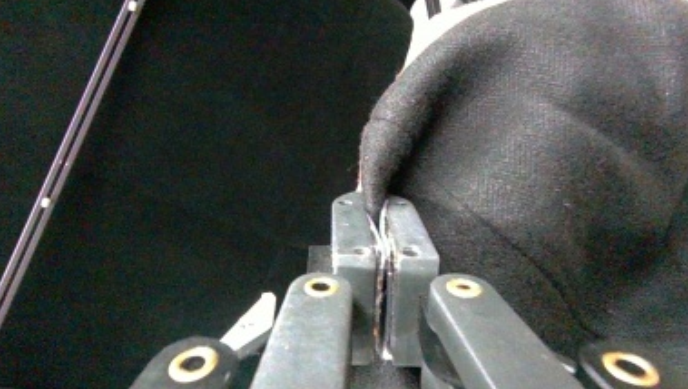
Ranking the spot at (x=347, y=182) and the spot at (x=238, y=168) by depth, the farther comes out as the spot at (x=347, y=182).
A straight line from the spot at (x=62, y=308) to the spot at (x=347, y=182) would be 0.95 m long.
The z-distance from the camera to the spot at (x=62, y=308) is 1.07 m.
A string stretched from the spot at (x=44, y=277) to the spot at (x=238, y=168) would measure 0.60 m.
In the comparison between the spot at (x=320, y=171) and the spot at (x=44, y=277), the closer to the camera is the spot at (x=44, y=277).
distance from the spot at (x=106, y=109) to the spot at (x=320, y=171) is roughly 0.66 m
